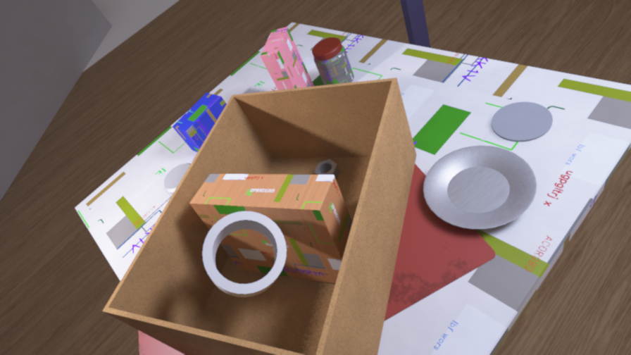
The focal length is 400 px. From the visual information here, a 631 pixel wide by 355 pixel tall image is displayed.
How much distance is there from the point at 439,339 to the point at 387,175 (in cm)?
21.8

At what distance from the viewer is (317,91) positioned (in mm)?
637

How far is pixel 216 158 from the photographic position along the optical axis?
668 millimetres

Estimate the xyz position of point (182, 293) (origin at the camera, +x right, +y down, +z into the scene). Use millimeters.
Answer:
(-202, 176, 604)

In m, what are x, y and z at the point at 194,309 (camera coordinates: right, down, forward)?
(-0.191, 0.208, 0.626)

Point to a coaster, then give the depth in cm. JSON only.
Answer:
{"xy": [522, 122], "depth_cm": 65.7}

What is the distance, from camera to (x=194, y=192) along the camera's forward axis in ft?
2.043

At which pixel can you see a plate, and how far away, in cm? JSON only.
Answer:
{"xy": [479, 187], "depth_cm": 60.6}

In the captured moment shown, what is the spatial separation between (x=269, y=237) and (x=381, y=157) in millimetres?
177

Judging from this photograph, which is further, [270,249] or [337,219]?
[270,249]

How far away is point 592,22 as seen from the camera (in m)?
2.021

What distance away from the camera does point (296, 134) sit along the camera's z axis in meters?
0.738

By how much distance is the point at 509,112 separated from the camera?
2.229ft

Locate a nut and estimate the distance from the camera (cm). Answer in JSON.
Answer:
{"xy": [327, 167], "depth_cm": 73.8}

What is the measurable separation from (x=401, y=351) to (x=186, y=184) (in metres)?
0.386

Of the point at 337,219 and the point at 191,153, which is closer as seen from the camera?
the point at 337,219

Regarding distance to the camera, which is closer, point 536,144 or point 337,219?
point 337,219

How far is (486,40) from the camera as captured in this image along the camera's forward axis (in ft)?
7.315

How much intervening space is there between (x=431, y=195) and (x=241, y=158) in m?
0.341

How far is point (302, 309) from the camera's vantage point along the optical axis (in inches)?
22.98
